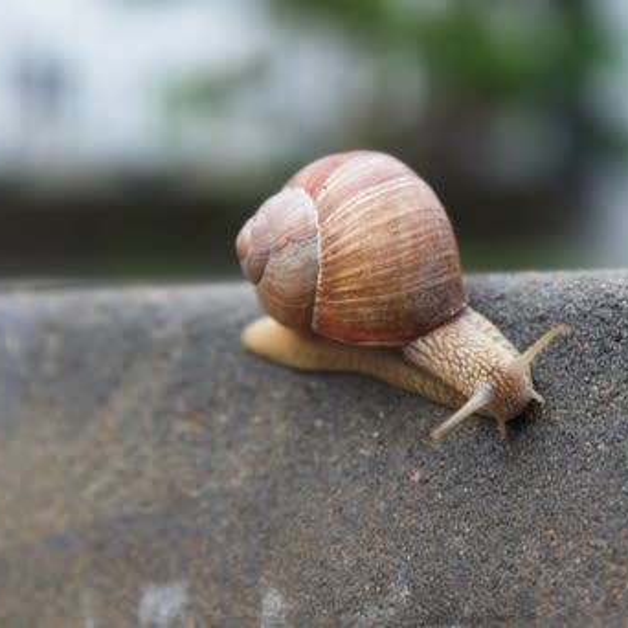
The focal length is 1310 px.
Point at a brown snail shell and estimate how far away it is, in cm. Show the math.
Position in the image: (355, 252)
Edge pixels: (245, 226), (461, 278)
Apparent span = √((461 − 245)² + (278 − 226)²) = 222 px
True span ≈ 3.9 cm
Depth = focal length × true span / apparent span = 1310 × 3.9 / 222 = 23.0 cm
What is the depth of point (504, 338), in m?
0.231
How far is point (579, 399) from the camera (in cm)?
21.8
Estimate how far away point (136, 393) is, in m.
0.264
